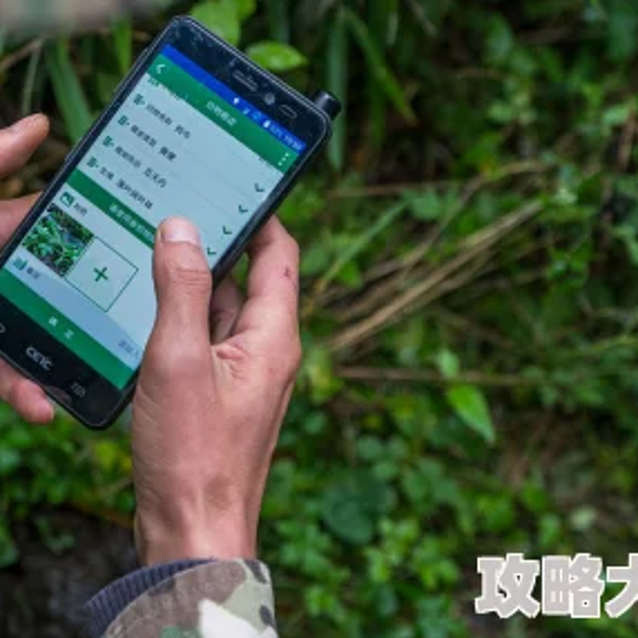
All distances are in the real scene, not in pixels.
the point at <480, 284> to the point at <170, 114> dist: 14.8 inches.
straight-line distance the point at <239, 199> to the smartphone near <121, 201>: 2.0 inches.
the point at <480, 284> rearward offset from the point at <239, 199>: 12.5 inches.
farther one between the smartphone and the point at <99, 516>: The point at <99, 516>.
the point at <170, 114> z-depth: 32.1 inches.
